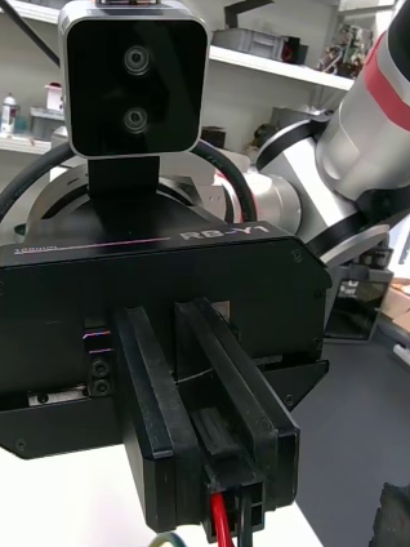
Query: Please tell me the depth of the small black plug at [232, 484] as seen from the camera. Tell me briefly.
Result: The small black plug at [232, 484] sits about 90 millimeters away.
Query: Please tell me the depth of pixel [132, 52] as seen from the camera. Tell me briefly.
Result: Pixel [132, 52] sits about 142 millimeters away.
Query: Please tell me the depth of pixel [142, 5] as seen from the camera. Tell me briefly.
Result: Pixel [142, 5] sits about 146 millimeters away.
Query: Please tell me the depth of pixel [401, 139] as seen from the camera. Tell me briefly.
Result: Pixel [401, 139] sits about 340 millimeters away.
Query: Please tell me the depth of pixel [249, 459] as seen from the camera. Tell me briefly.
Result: Pixel [249, 459] sits about 95 millimeters away.
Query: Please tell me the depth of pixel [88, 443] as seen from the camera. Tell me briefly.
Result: Pixel [88, 443] sits about 160 millimeters away.
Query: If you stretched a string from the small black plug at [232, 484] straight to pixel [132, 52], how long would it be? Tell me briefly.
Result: Best guess: 116 millimeters.
